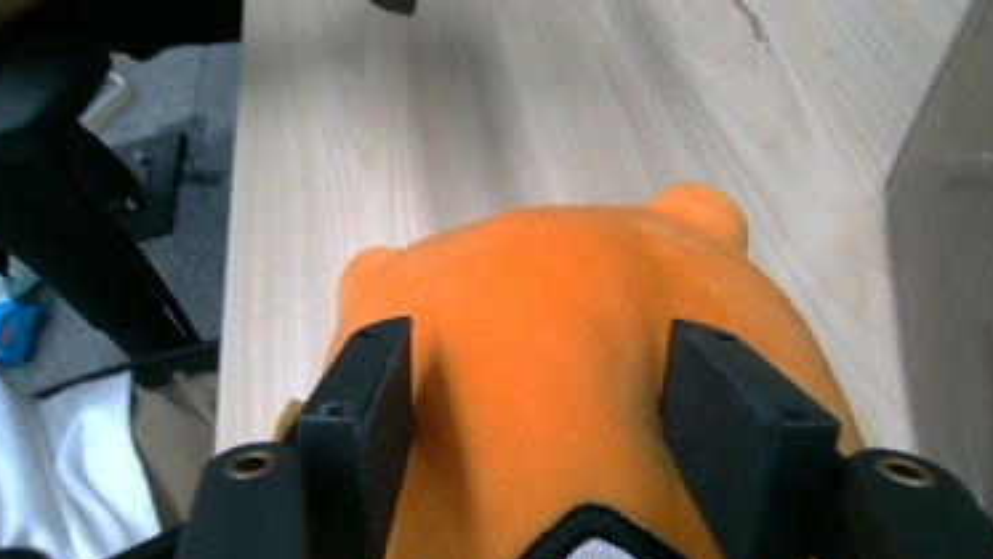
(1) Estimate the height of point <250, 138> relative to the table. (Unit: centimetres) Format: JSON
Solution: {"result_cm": 0.0}
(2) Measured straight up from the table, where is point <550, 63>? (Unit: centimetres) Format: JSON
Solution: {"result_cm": 0.0}
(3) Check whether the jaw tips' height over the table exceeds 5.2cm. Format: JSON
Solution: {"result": true}
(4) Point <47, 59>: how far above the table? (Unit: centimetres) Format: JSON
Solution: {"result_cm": 4.3}
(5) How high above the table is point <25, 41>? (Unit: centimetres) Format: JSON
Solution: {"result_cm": 4.7}
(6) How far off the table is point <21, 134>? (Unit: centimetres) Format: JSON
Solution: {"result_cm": 3.6}
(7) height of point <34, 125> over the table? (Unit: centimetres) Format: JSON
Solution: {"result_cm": 3.6}
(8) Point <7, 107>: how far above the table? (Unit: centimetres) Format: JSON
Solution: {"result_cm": 4.1}
